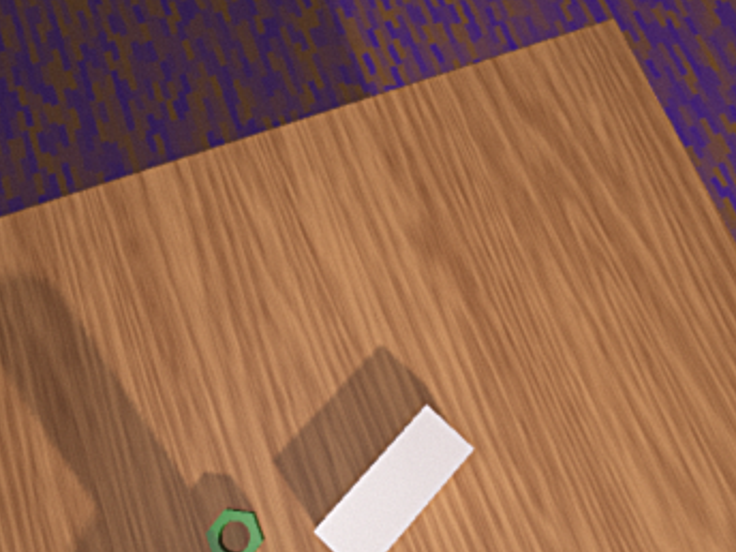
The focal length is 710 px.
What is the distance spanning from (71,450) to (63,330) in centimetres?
8.5

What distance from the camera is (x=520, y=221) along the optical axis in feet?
1.78

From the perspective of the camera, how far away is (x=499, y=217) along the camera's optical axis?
1.777ft

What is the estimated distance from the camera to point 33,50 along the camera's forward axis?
4.925 feet

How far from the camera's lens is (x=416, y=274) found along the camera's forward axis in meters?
0.53

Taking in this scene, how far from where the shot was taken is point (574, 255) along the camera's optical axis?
1.758ft

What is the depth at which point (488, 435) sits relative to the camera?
49.9 centimetres

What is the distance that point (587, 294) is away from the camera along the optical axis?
528 mm

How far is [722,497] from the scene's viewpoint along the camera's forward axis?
0.49 metres

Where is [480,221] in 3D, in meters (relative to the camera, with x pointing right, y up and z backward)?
(0.086, 0.042, -0.540)

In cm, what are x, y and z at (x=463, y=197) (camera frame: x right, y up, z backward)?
(7.4, 6.1, -54.5)

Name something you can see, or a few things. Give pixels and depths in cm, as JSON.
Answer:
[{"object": "block", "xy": [392, 491], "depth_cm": 45.7}, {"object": "nut", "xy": [219, 544], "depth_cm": 45.9}]
